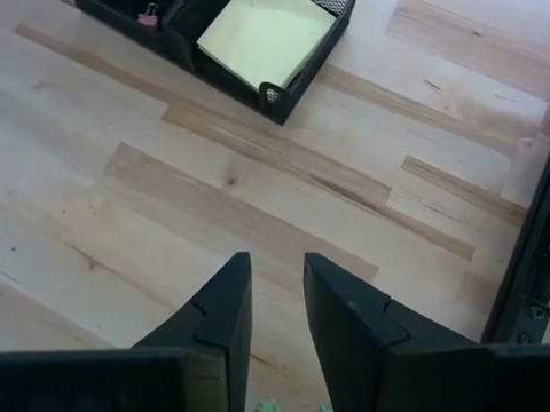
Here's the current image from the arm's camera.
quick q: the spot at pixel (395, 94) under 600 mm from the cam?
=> yes
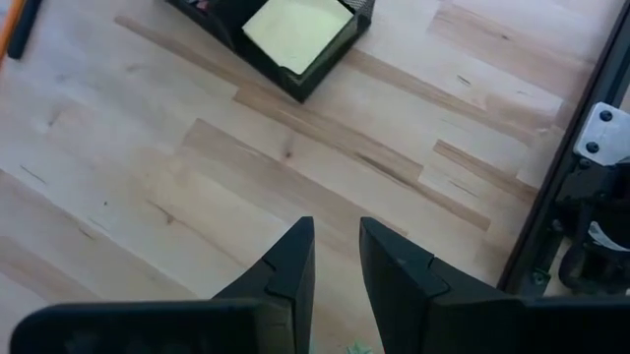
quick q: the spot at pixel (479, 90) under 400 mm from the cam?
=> yes
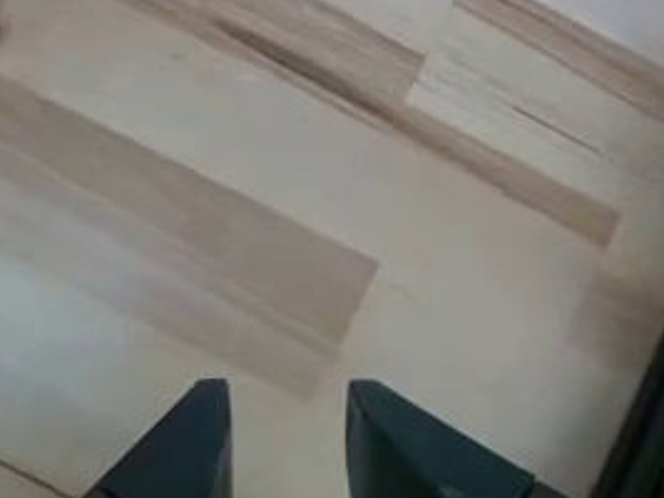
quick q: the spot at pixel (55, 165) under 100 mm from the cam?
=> no
